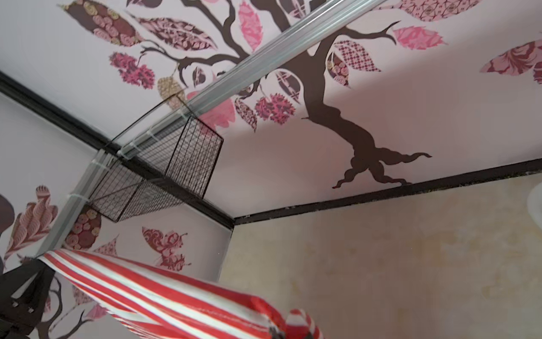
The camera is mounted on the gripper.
> the depth at the surface at (307, 104)? I need it in centimeters.
58 centimetres
> Please tell me the depth of the surface at (118, 44) as seen from the camera. I need it in centimeters.
55 centimetres
> How far off is the surface at (206, 82) from whoever took this picture? I need it in centimeters.
58 centimetres
> What depth does the camera see the surface at (526, 239) at? I need it in centimeters.
44 centimetres
> For the surface at (258, 243) and the surface at (192, 103), which is farther from the camera?
The surface at (258, 243)
> I need the actual distance from the surface at (307, 104) to the surface at (206, 82), not the on-screen one. I need it in centimeters.
20 centimetres
